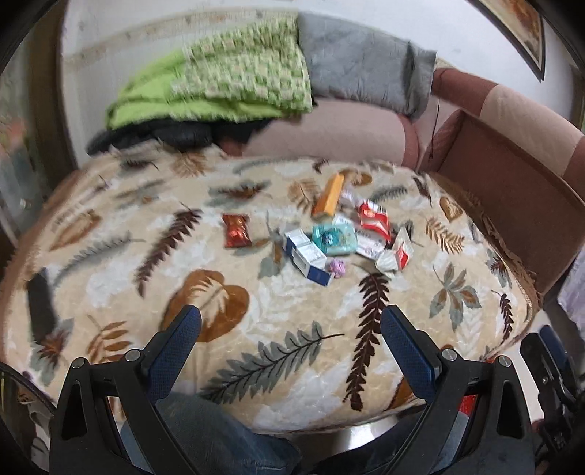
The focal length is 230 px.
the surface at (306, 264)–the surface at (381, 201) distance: 34.5 cm.
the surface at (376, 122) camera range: 73.0 cm.
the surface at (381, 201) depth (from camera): 57.0 cm.
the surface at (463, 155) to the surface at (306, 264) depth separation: 35.2 cm.
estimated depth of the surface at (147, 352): 6.7 cm.
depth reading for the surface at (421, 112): 75.9 cm.
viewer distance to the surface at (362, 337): 29.0 cm.
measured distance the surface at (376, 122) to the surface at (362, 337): 77.5 cm.
